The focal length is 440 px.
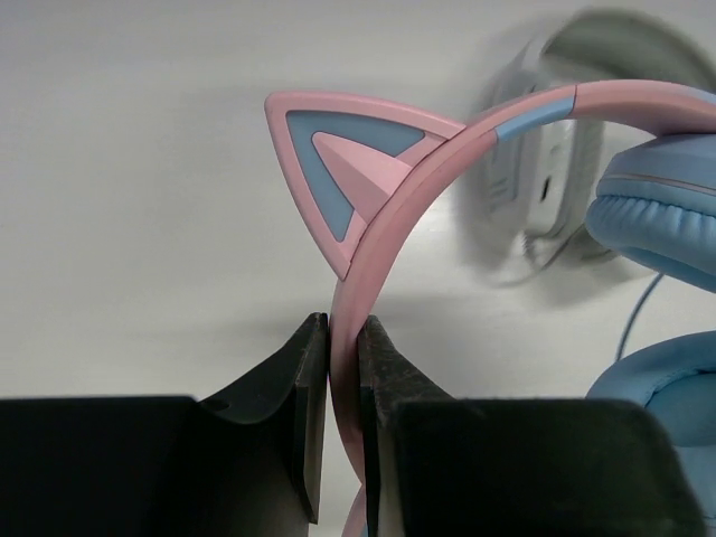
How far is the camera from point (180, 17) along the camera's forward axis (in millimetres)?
345

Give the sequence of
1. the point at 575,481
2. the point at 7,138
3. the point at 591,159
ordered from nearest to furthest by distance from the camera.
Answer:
1. the point at 575,481
2. the point at 591,159
3. the point at 7,138

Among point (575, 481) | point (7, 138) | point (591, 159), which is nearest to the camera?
point (575, 481)

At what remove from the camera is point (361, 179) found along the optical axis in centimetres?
11.6

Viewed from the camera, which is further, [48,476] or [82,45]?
[82,45]

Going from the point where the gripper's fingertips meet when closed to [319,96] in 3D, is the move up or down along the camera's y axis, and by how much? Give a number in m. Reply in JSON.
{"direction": "up", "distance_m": 0.061}

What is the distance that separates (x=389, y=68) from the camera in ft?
1.162

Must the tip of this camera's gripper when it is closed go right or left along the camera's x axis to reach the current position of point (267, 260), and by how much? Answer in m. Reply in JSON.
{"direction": "left", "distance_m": 0.065}

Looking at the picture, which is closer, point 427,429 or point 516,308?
point 427,429

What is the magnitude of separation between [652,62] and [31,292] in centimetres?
50.4

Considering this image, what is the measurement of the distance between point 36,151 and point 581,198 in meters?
0.389

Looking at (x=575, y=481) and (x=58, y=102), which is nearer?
(x=575, y=481)

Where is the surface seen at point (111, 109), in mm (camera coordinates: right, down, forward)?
(-193, -128, 334)

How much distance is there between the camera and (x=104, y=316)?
0.320m

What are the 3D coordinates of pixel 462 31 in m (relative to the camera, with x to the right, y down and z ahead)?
(0.085, -0.203, 0.362)

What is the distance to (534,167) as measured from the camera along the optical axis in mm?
269

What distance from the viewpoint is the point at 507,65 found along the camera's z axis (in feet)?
1.190

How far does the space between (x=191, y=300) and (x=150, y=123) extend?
0.141 meters

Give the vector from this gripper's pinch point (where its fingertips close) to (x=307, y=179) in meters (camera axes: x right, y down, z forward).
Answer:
(-0.009, -0.041, -0.033)

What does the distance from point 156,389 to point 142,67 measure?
248mm

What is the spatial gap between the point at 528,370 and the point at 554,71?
0.815 feet

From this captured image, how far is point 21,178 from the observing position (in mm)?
324

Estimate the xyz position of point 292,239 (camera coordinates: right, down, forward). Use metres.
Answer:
(-0.053, -0.027, 0.335)

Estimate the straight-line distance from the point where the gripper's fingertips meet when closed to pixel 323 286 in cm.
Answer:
18.6

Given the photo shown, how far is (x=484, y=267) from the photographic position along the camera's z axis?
13.58 inches

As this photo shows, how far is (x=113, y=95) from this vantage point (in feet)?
1.099

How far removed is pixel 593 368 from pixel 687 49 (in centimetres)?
25.6
